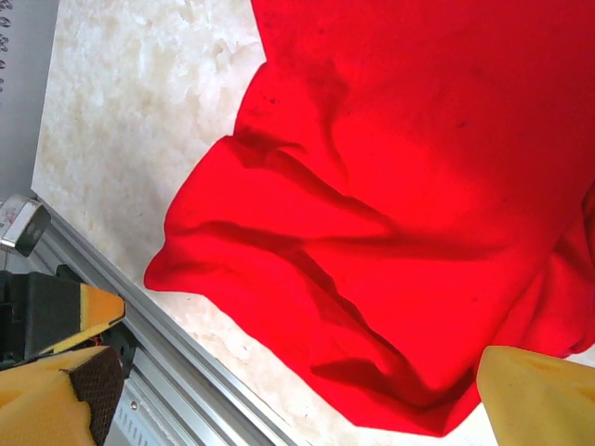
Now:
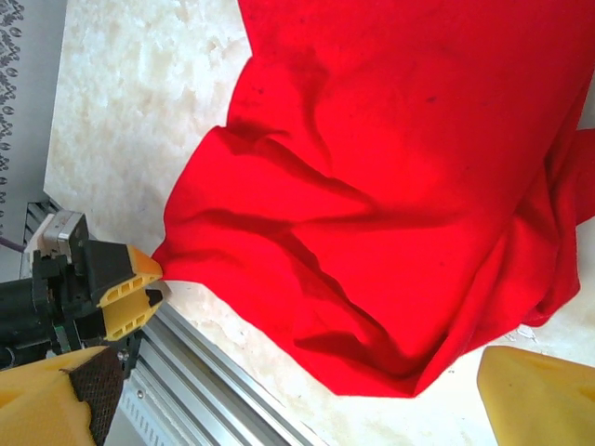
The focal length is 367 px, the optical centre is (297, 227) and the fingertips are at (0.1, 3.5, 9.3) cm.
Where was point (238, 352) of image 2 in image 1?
[241, 367]
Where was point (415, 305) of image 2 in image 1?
[440, 337]
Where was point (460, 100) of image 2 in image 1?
[494, 128]
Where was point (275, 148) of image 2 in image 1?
[288, 162]
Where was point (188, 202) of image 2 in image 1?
[191, 212]
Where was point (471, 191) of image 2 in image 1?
[504, 223]
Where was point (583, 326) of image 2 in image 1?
out of view
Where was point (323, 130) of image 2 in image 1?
[340, 147]
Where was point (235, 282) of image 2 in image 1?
[242, 299]
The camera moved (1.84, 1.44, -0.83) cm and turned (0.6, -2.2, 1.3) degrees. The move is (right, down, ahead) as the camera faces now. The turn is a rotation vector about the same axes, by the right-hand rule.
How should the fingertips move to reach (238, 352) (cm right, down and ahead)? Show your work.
In image 1: (241, 367)
Lens distortion: small
Without the rotation = (241, 367) rotated by (-0.6, 2.2, -1.3) degrees = (258, 372)
Parallax in x = 258 - 238 = 20 px
Pixels from centre = 258 - 297 = -39 px
Depth = (focal length * move right - pixels from centre * move ahead) / parallax = (367 * 1.84 - (-39) * (-0.83)) / 20 = (675.28 - 32.37) / 20 = 642.91 / 20 = 32.1 cm
Right of the camera ≈ -5.2 cm
Down from the camera ≈ 11.1 cm
Offset = (right, down, depth) - fingertips = (-5.2, 11.1, 32.1) - (0.1, 3.5, 9.3) = (-5.3, 7.6, 22.8) cm
Between the fingers? no
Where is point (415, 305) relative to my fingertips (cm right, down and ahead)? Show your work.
In image 1: (440, 337)
Lens distortion: small
Without the rotation = (440, 337) rotated by (-0.6, 2.2, -1.3) degrees = (460, 340)
Parallax in x = 460 - 415 = 45 px
Pixels from centre = 460 - 297 = 163 px
Depth = (focal length * move right - pixels from centre * move ahead) / parallax = (367 * 1.84 - 163 * (-0.83)) / 45 = (675.28 - (-135.29)) / 45 = 810.57 / 45 = 18.0 cm
Right of the camera = (x - centre x) * depth / focal length = (415 - 297) * 18.0 / 367 = 5.8 cm
Down from the camera = (y - centre y) * depth / focal length = (305 - 227) * 18.0 / 367 = 3.8 cm
Offset = (right, down, depth) - fingertips = (5.8, 3.8, 18.0) - (0.1, 3.5, 9.3) = (5.7, 0.3, 8.7) cm
Between the fingers? no
